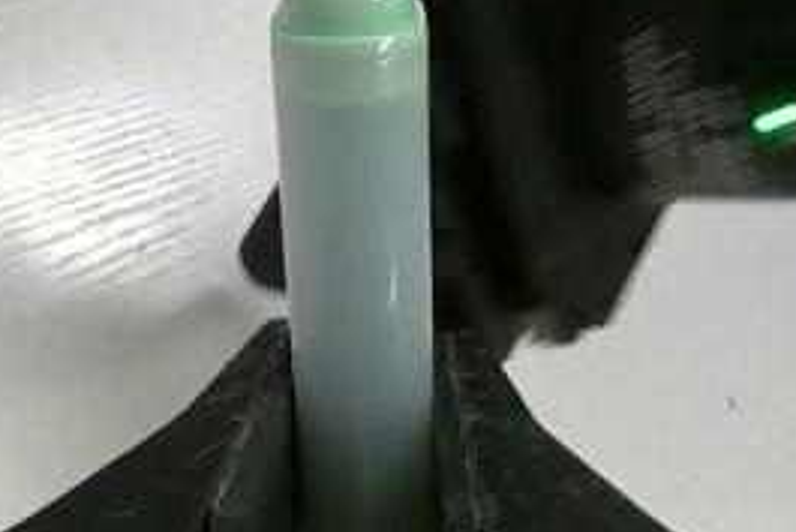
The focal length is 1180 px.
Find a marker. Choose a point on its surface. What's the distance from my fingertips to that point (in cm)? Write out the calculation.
Where the fingertips would meet: pixel (374, 349), depth ≈ 14.9 cm
Marker: pixel (346, 25), depth ≈ 10.0 cm
Ahead = object depth - fingertip depth = 10.0 - 14.9 = -4.9 cm
Right of the fingertips ≈ 0.0 cm
Down from the fingertips ≈ -3.3 cm
Distance = √(ahead² + right² + down²) = √((-4.9)² + 0.0² + (-3.3)²) = 5.9 cm
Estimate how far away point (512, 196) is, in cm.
20.5
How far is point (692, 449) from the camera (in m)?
0.384
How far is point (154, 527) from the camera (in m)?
0.084
